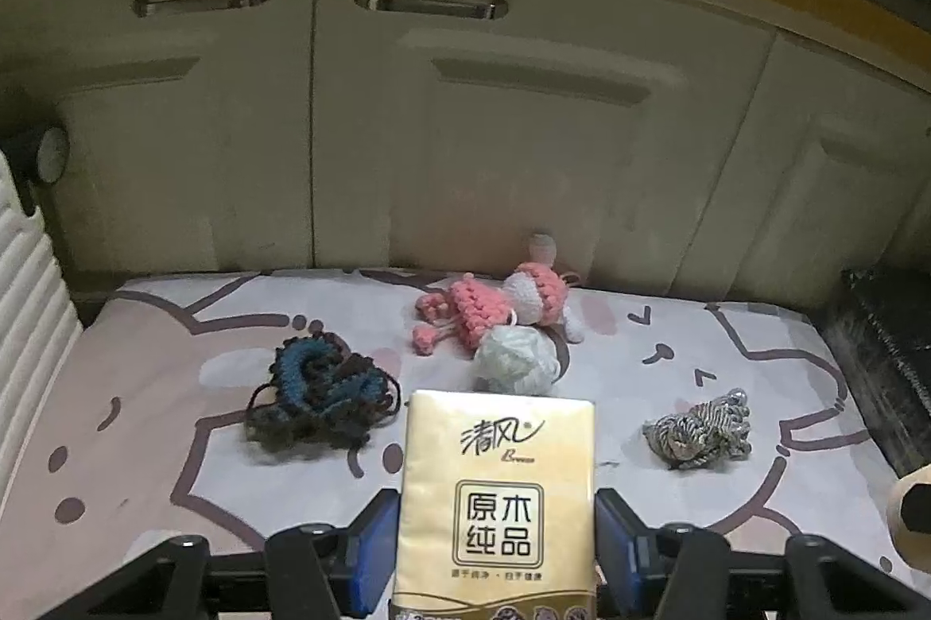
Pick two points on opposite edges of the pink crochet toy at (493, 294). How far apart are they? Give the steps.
True span ~ 12.7 cm
Opposite edges: (416, 302), (568, 287)
Apparent span = sqrt((568 - 416)**2 + (302 - 287)**2) = 153 px
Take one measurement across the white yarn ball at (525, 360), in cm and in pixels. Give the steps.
True span ~ 6.2 cm
Opposite edges: (475, 356), (559, 363)
Apparent span = sqrt((559 - 475)**2 + (363 - 356)**2) = 84 px
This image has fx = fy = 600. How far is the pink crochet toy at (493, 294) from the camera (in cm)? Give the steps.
Depth = focal length * true span / apparent span = 600 * 12.7 / 153 = 49.8 cm
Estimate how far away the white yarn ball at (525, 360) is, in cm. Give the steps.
Depth = focal length * true span / apparent span = 600 * 6.2 / 84 = 44.3 cm
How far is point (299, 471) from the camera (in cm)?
37.3
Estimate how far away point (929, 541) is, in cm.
16.6
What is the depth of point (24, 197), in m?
0.33
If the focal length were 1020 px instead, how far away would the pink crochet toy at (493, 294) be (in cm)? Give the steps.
Depth = focal length * true span / apparent span = 1020 * 12.7 / 153 = 84.7 cm
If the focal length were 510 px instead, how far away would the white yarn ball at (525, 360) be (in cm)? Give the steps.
Depth = focal length * true span / apparent span = 510 * 6.2 / 84 = 37.6 cm
